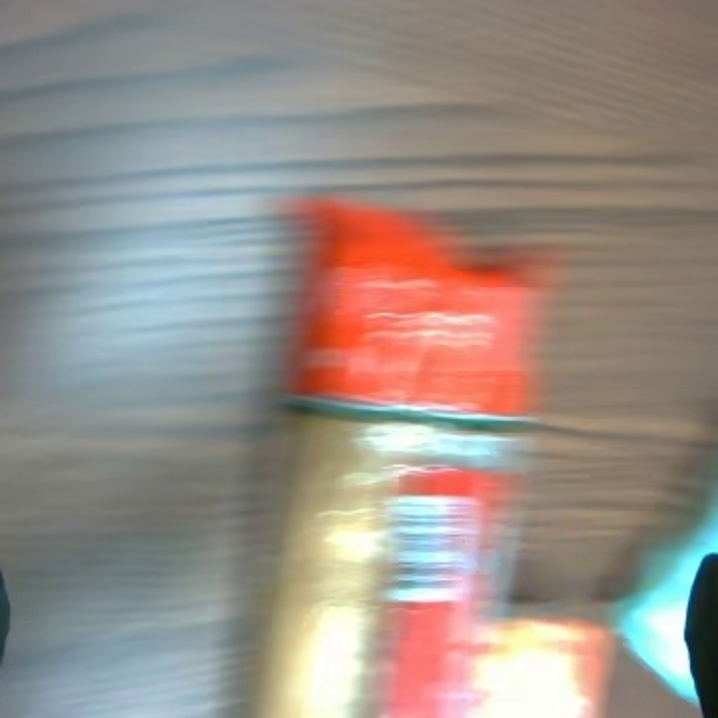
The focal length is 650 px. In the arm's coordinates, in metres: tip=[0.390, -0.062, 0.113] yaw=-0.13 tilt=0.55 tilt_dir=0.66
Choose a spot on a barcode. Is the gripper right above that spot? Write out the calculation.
Barcode: at (435, 519)
Spot straight below the gripper: (180, 438)
Offset right in the picture ≈ 0.071 m
Offset up in the picture ≈ -0.023 m
Picture right, in the arm's axes = (cos(yaw), sin(yaw)) = (cos(-0.13), sin(-0.13)) = (0.992, -0.130)
Picture up, in the arm's axes = (-sin(yaw), cos(yaw)) = (0.130, 0.992)
Move = offset right * picture right + offset up * picture up = 0.071 * (0.992, -0.130) + (-0.023) * (0.130, 0.992) = (0.067, -0.032) m
Target = tip + move = (0.390, -0.062) + (0.067, -0.032) = (0.457, -0.094) m
Distance to move = sqrt(0.067^2 + (-0.032)^2) = 0.074 m
Lined up (within 0.02 m)? 0.074 >= 0.02, so no
